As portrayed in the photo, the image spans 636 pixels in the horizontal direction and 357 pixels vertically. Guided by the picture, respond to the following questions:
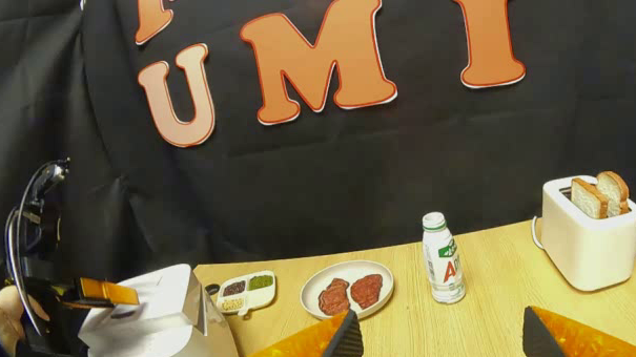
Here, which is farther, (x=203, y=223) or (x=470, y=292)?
(x=203, y=223)

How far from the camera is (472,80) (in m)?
0.67

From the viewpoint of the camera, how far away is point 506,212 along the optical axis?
743 millimetres

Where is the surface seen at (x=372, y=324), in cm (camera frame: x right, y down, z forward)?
(7.6, 28.9, 53.6)

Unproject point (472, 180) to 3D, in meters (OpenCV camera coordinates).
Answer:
(0.364, 0.006, 0.742)

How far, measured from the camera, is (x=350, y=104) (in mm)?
764

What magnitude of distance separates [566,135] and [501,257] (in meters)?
0.38

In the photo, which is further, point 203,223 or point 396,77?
point 203,223

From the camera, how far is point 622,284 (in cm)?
35.0

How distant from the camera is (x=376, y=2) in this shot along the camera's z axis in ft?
2.17

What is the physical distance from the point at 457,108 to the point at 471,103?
0.113ft

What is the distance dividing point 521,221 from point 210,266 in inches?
35.97

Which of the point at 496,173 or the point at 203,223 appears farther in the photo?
the point at 203,223

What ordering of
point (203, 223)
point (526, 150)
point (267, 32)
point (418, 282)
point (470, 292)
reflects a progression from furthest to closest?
point (203, 223) → point (267, 32) → point (526, 150) → point (418, 282) → point (470, 292)

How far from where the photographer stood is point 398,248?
76.8 centimetres

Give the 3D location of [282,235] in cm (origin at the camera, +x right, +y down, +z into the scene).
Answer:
(-11.0, 18.4, 96.7)

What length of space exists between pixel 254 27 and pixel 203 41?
0.559ft

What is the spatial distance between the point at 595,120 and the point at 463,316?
61.6cm

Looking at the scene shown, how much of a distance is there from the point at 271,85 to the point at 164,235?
30.19 inches

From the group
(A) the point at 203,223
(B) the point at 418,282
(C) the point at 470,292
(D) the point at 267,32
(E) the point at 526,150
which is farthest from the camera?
(A) the point at 203,223

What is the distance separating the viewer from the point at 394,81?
719 millimetres

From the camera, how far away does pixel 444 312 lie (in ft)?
1.64

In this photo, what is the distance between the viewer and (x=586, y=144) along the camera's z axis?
62.2 centimetres
